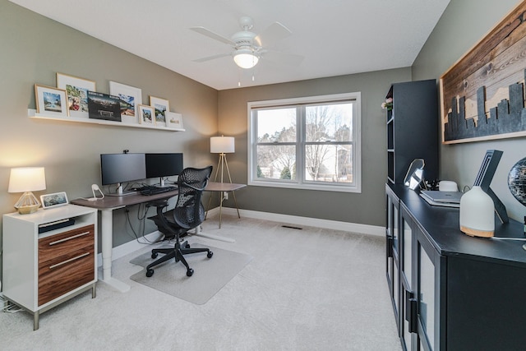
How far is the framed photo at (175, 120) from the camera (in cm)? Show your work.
Endpoints: (165, 120), (182, 120)
Actual span ≈ 27.0 cm
Apparent span = 182 − 165 = 17 px
Focal length ≈ 240 px
Depth = focal length × actual span / apparent span = 240 × 27.0 / 17 = 381.2 cm
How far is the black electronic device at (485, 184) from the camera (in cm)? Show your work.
Endpoints: (495, 149), (501, 223)
Actual span ≈ 30.2 cm
Apparent span = √((501 − 495)² + (223 − 149)²) = 74 px
Depth = focal length × actual span / apparent span = 240 × 30.2 / 74 = 97.9 cm
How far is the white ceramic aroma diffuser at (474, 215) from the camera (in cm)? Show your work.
Endpoints: (477, 186), (477, 236)
Actual span ≈ 18.9 cm
Apparent span = 236 − 186 = 50 px
Depth = focal length × actual span / apparent span = 240 × 18.9 / 50 = 90.7 cm
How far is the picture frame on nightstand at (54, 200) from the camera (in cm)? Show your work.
Endpoints: (41, 202), (67, 197)
Actual span ≈ 26.0 cm
Apparent span = √((67 − 41)² + (202 − 197)²) = 26 px
Depth = focal length × actual span / apparent span = 240 × 26.0 / 26 = 240.0 cm
